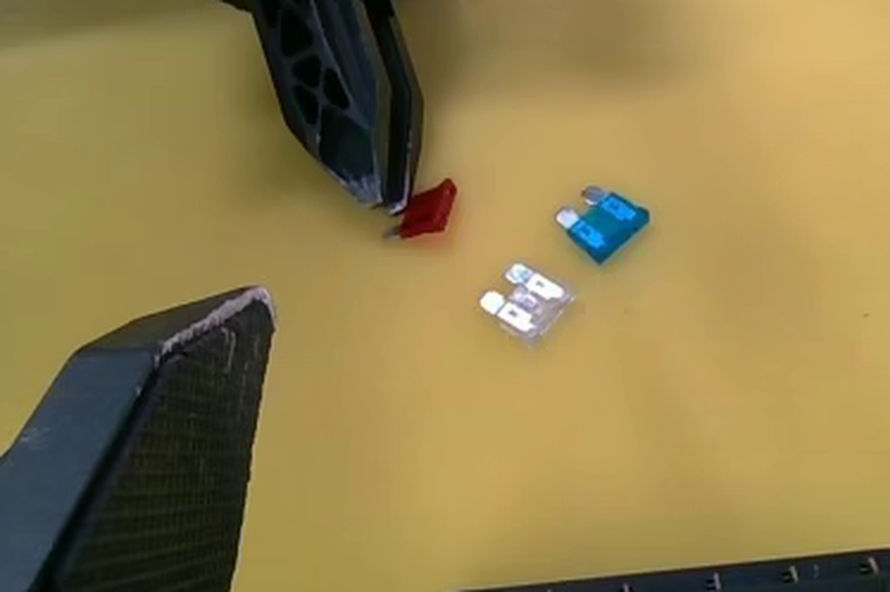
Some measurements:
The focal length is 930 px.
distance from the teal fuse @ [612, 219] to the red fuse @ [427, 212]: 4.8 centimeters
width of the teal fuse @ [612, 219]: 1.7 centimeters
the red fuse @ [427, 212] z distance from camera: 24.1 centimeters
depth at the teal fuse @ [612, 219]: 23.1 centimeters
